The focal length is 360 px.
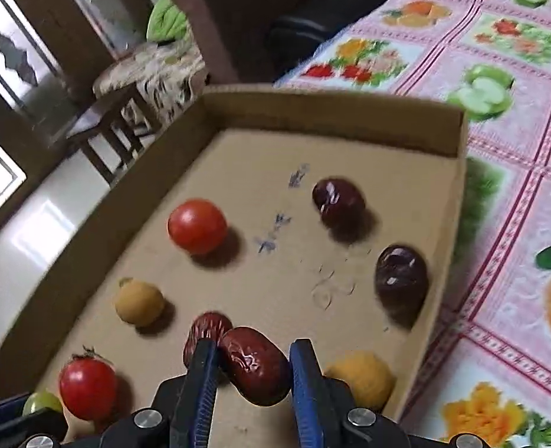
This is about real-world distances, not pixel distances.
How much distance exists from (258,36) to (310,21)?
221mm

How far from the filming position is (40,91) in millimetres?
2306

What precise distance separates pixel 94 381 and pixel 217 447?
6.7 cm

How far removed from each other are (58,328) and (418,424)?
0.721 feet

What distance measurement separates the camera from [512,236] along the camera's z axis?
16.6 centimetres

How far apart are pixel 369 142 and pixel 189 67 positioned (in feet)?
5.143

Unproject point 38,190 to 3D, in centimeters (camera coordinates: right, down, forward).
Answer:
(-194.9, -32.0, 254.1)

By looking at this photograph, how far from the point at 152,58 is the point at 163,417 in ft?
7.630

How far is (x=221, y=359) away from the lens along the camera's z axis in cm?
11.6

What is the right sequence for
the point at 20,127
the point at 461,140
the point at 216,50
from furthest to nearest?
the point at 20,127 → the point at 216,50 → the point at 461,140

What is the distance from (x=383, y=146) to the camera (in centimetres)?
23.1

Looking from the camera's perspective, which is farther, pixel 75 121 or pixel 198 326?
pixel 75 121

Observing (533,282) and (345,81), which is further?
(345,81)

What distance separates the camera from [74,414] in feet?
0.472

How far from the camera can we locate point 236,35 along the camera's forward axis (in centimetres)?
119.6

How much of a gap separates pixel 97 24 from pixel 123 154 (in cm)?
181.8

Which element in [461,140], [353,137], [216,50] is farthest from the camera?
[216,50]

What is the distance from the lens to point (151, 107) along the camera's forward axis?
1881 millimetres

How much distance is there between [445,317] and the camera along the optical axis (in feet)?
0.503

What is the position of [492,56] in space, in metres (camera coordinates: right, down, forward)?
(0.200, -0.157, 0.265)

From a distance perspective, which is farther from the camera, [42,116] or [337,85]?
[42,116]

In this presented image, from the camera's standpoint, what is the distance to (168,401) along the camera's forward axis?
8.3cm

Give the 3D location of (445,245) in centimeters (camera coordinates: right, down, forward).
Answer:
(7.2, 0.8, 14.3)
